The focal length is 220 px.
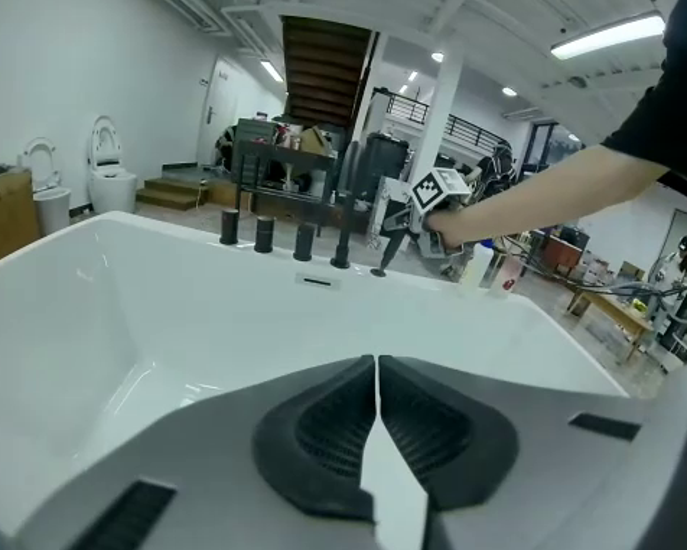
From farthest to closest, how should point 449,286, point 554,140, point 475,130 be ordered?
point 475,130 → point 554,140 → point 449,286

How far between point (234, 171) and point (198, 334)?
3.03m

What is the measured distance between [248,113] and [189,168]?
2256 millimetres

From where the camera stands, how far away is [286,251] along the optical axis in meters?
0.57

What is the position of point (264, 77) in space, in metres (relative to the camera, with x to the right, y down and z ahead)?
(-2.136, -4.857, 4.124)

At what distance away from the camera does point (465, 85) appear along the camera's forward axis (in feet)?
16.50

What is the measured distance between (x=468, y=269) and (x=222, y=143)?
161.62 inches

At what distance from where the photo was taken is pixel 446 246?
0.39 metres

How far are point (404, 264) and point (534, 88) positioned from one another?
3.25m

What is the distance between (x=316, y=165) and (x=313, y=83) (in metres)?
2.32

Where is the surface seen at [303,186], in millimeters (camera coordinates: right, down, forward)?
(-549, -1167, 2769)

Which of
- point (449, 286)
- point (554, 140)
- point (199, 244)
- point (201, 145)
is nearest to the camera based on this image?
point (199, 244)

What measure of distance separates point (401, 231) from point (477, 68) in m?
3.26

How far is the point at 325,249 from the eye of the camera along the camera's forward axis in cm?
213.2

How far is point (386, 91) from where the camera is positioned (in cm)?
622.3

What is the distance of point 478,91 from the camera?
510.6cm

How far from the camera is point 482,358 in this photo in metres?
0.60

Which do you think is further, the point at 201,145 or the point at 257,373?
the point at 201,145

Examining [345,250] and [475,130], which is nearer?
[345,250]

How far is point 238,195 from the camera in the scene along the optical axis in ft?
7.03

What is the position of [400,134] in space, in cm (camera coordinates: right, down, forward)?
(206.3, -529.9, 705.7)

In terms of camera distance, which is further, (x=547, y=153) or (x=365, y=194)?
(x=547, y=153)

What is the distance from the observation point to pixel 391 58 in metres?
5.02
